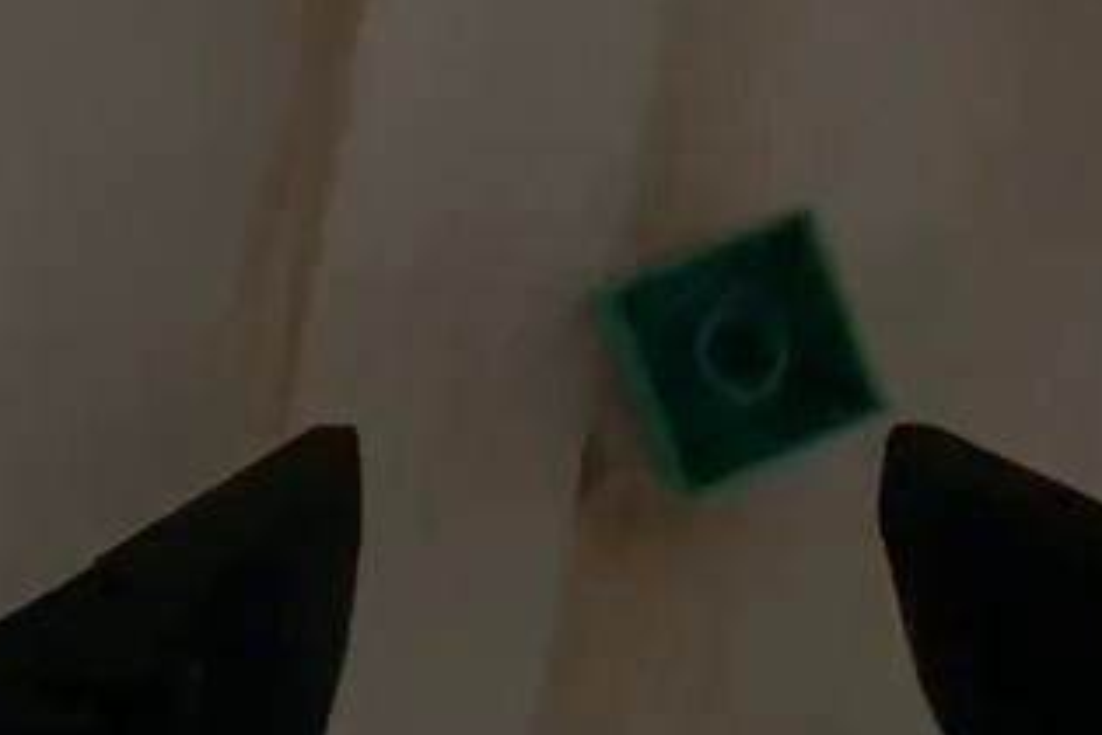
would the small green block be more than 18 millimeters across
Yep.
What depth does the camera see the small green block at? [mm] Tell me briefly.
Maybe 160 millimeters.
